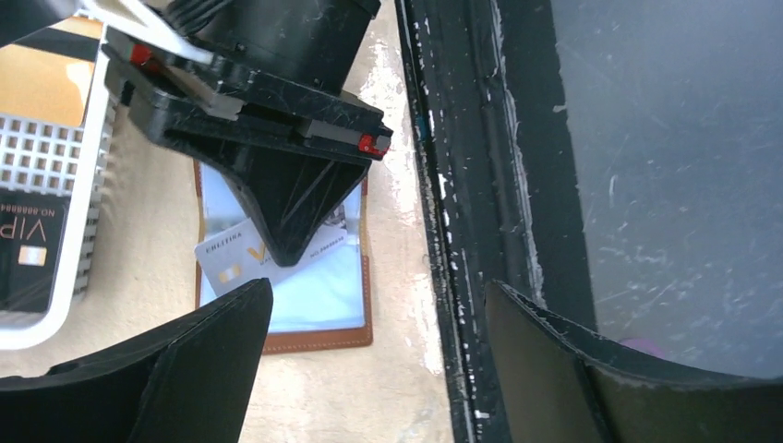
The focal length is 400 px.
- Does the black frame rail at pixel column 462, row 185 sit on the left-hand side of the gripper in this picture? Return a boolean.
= False
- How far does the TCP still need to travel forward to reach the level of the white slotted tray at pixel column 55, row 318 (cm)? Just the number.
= 1.3
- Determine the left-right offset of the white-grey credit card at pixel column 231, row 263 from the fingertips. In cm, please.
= 8.3 to the left
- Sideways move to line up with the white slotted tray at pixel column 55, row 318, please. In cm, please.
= 15.9 to the left
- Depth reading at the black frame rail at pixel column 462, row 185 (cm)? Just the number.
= 28.6
